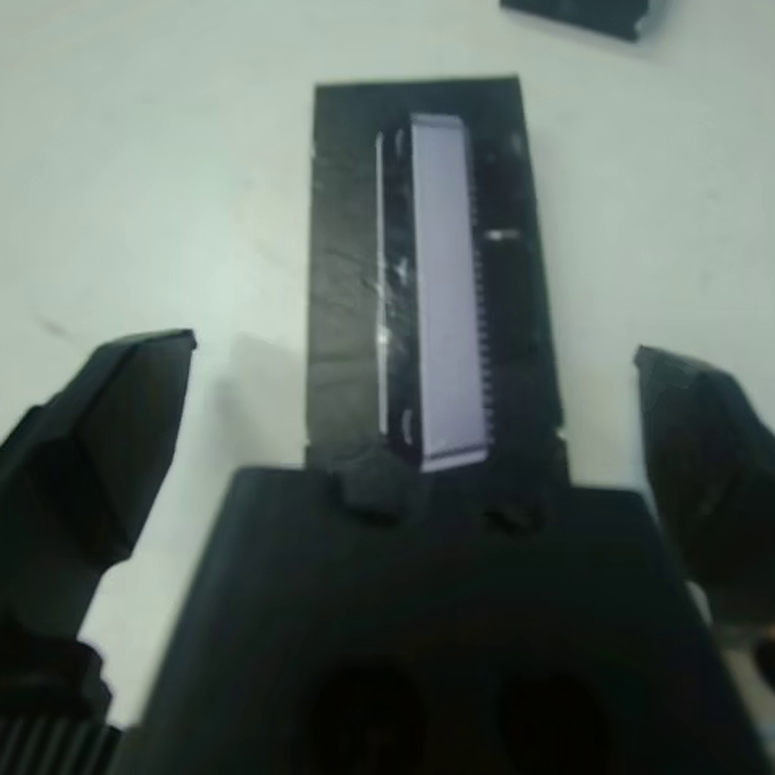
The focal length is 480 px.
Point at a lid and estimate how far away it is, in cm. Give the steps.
Pixel: (423, 331)
Edges: (310, 298), (544, 291)
Span in pixels = √((544 - 310)² + (298 - 291)²) = 234 px
True span ≈ 5.3 cm
Depth = focal length × true span / span in pixels = 480 × 5.3 / 234 = 10.9 cm
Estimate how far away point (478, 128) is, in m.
0.122
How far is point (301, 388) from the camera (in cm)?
12.8
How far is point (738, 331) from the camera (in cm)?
13.0
